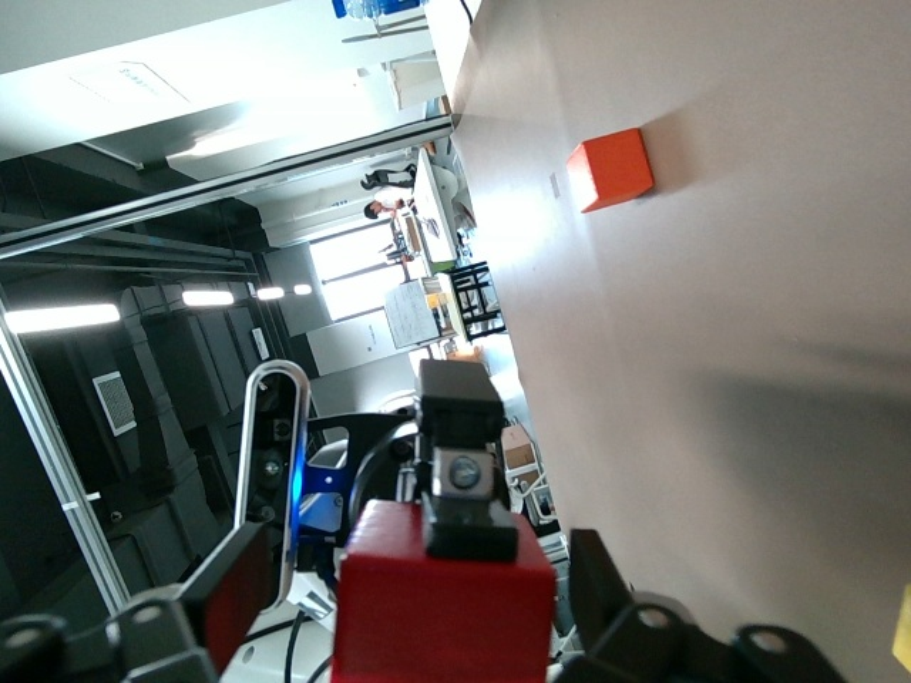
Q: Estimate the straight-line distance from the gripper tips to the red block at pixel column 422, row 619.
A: 0.070 metres
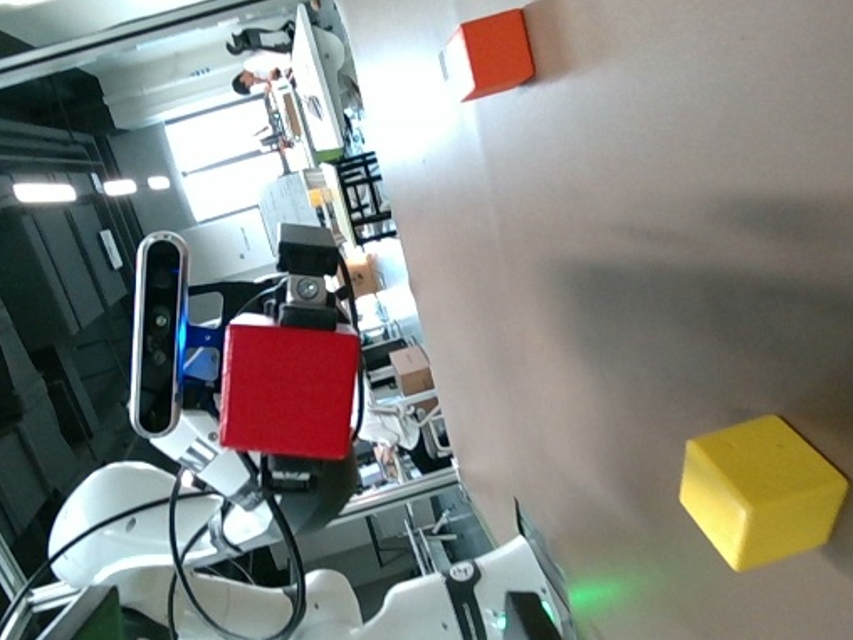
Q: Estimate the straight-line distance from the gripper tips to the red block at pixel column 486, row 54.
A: 0.433 metres
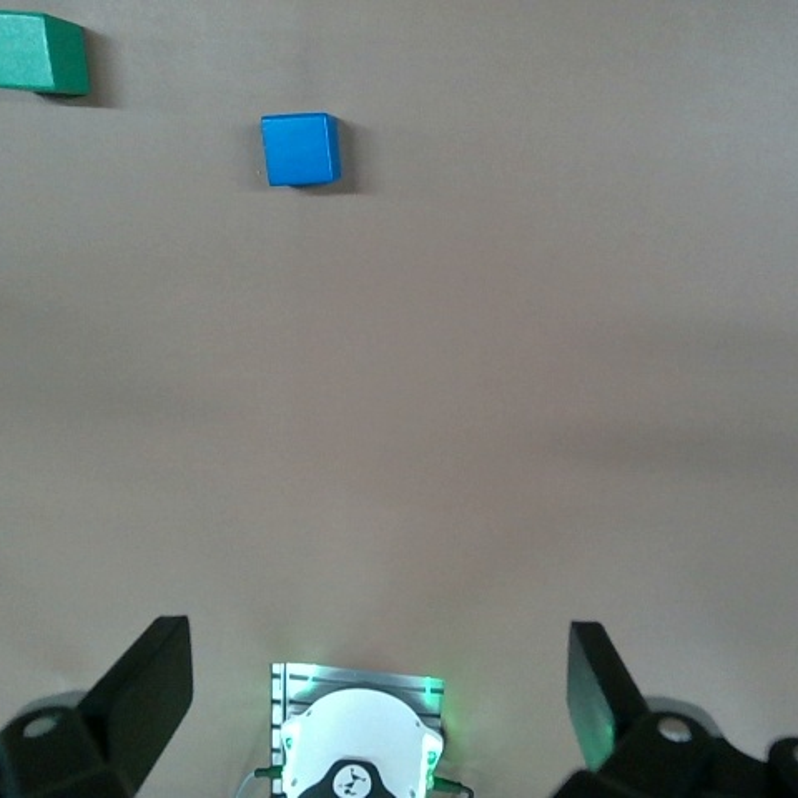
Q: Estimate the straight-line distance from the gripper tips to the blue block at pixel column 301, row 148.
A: 0.410 metres
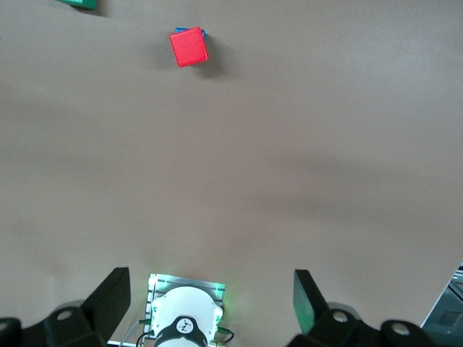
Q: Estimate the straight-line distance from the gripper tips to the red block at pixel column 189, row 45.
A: 0.389 metres
